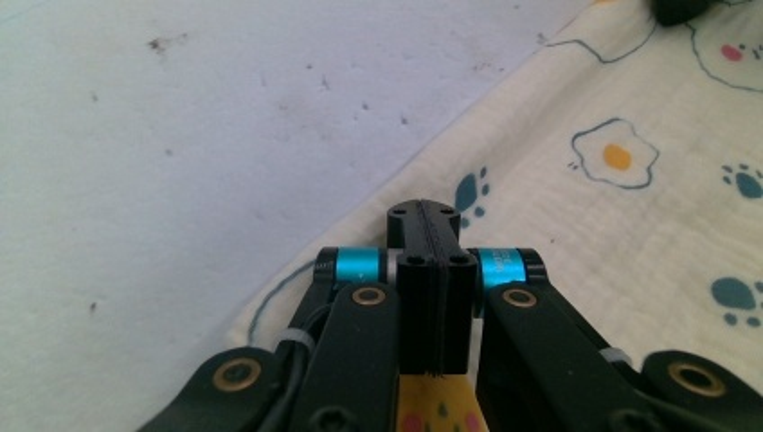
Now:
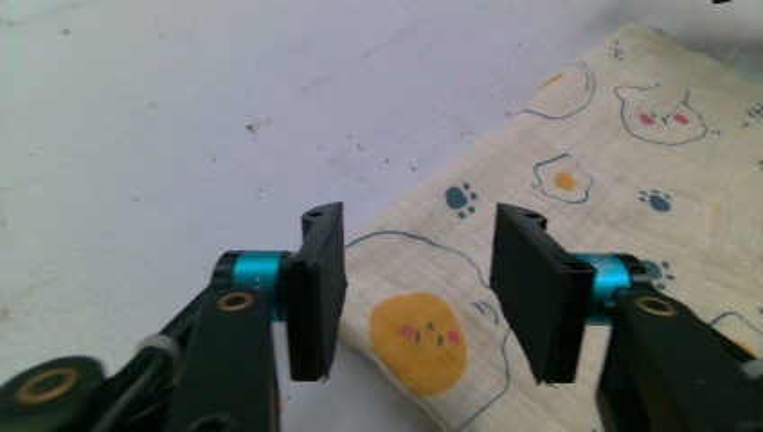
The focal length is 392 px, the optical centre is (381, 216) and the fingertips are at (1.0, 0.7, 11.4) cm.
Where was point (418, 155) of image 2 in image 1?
[412, 99]
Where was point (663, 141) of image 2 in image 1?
[753, 86]
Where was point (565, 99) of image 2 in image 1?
[624, 35]
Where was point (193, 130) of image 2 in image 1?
[61, 45]
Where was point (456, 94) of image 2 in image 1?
[468, 2]
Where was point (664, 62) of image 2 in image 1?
out of view
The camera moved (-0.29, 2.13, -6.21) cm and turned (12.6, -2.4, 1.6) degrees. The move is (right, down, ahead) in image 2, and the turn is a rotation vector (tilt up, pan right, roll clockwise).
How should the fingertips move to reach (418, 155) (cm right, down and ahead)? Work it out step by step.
In image 1: (412, 99)
Lens distortion: small
Without the rotation = (412, 99) rotated by (-12.6, 2.4, -1.6) degrees = (425, 187)
Disparity in y = 187 - 155 = 32 px
Pixels from centre = 187 - 216 = -29 px
Depth = (focal length · move down - pixels from centre · move ahead) / disparity = (392 · 2.13 - (-29) · (-6.21)) / 32 = (834.96 - 180.09) / 32 = 654.87 / 32 = 20.5 cm
Right of the camera = (x - centre x) · depth / focal length = (418 - 381) · 20.5 / 392 = 1.9 cm
Down from the camera = (y - centre y) · depth / focal length = (155 - 216) · 20.5 / 392 = -3.2 cm
From the fingertips = (right, down, depth) - fingertips = (1.9, -3.2, 20.5) - (1.0, 0.7, 11.4) = (0.9, -3.9, 9.1) cm
Is that point where the fingertips would close? no
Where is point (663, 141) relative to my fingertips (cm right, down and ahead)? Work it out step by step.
In image 1: (753, 86)
Lens distortion: small
Without the rotation = (753, 86) rotated by (-12.6, 2.4, -1.6) degrees = (763, 163)
Disparity in x = 763 - 663 = 100 px
Pixels from centre = 763 - 381 = 382 px
Depth = (focal length · move right - pixels from centre · move ahead) / disparity = (392 · (-0.29) - 382 · (-6.21)) / 100 = (-113.68 - (-2372.22)) / 100 = 2258.54 / 100 = 22.6 cm
Right of the camera ≈ 16.4 cm
Down from the camera ≈ -4.4 cm
From the fingertips = (right, down, depth) - fingertips = (16.4, -4.4, 22.6) - (1.0, 0.7, 11.4) = (15.4, -5.1, 11.2) cm
Is that point where the fingertips would close? no
